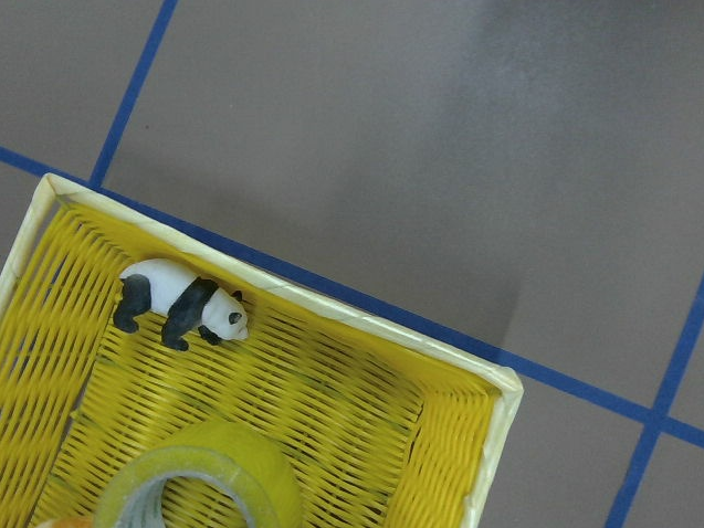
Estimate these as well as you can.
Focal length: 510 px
Estimate depth: the point at x=65, y=494. Measure in cm. No need to be exact.
Measured from the camera, the point at x=65, y=494 is 34 cm away.
Estimate depth: the point at x=275, y=225. Measure in cm. No need to be exact.
Measured from the camera, the point at x=275, y=225 is 35 cm away.
Estimate depth: the point at x=50, y=330. Measure in cm. No need to be exact.
Measured from the camera, the point at x=50, y=330 is 32 cm away.
Estimate depth: the point at x=441, y=392. Measure in cm. No need to be exact.
Measured from the camera, the point at x=441, y=392 is 29 cm away.
Estimate depth: the point at x=146, y=335. Measure in cm. No need to be exact.
Measured from the camera, the point at x=146, y=335 is 34 cm away.
Estimate depth: the point at x=327, y=250. Measure in cm. No need to be exact.
Measured from the camera, the point at x=327, y=250 is 34 cm away.
distance from camera to the point at x=689, y=424? Measure in cm. No need to be exact.
The camera depth at the point at x=689, y=424 is 31 cm.
